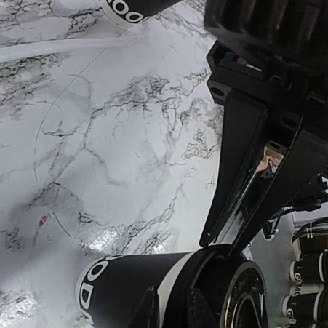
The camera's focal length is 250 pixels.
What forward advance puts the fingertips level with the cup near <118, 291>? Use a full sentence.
For the fingertips to be even with the cup near <118, 291>, the arm must advance 25 mm.
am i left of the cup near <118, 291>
no
